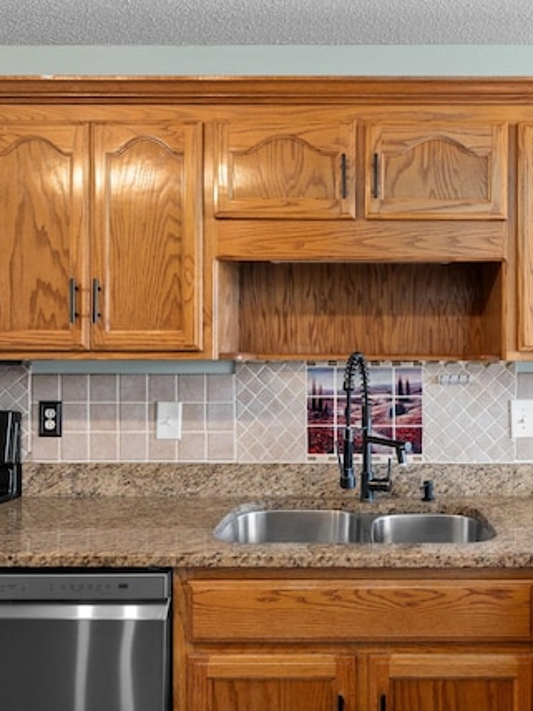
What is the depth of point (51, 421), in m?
2.328
